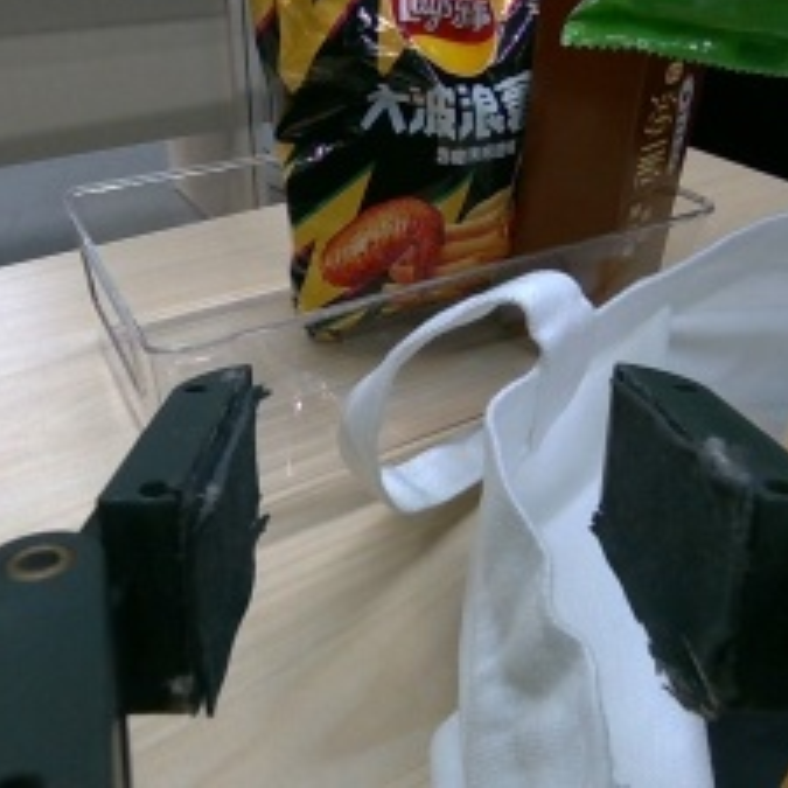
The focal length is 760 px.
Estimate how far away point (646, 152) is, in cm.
30.5
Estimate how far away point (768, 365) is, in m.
0.279
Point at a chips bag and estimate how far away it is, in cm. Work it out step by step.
Location: (394, 26)
Endpoints: (278, 129), (520, 129)
Size in pixels = 520 - 278 = 242 px
Physical size: about 10.4 cm
Distance from the camera = focal length * physical size / size in pixels = 760 * 10.4 / 242 = 32.7 cm
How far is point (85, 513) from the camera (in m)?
0.285
